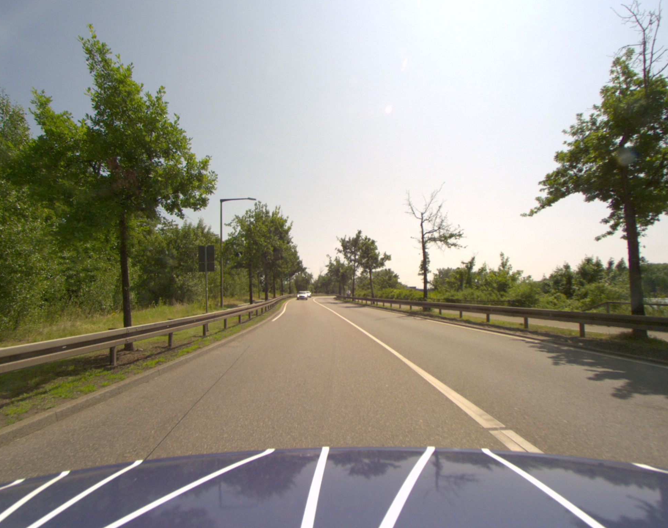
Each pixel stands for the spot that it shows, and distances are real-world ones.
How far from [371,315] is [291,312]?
6.04 metres

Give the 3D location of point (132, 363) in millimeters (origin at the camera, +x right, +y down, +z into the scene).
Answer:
(-4367, 2143, 6438)

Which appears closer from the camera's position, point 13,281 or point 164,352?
point 164,352

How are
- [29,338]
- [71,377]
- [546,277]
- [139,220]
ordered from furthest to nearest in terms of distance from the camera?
[546,277], [29,338], [139,220], [71,377]

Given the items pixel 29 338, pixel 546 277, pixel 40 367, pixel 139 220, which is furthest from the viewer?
pixel 546 277

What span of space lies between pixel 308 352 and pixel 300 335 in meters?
3.17

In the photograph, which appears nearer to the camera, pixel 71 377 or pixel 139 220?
pixel 71 377

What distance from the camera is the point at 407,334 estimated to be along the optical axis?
440 inches

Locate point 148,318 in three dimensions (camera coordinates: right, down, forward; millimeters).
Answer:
(-8373, 2481, 13657)

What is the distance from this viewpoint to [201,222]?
2530 cm

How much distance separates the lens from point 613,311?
1226 centimetres

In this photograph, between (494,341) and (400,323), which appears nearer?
(494,341)

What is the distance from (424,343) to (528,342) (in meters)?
2.98

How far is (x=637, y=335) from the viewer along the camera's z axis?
6746 millimetres

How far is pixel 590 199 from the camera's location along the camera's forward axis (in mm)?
9109

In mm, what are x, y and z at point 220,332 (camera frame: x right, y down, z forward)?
(-4249, 2561, 11304)

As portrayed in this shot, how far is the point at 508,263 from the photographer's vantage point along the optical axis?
23.1 m

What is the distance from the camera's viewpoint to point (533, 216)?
1081 cm

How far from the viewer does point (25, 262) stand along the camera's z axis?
31.8ft

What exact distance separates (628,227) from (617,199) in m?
0.74

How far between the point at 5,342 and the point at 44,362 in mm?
8085

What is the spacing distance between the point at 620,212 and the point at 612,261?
36.5 feet

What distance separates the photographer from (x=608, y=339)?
27.5 feet
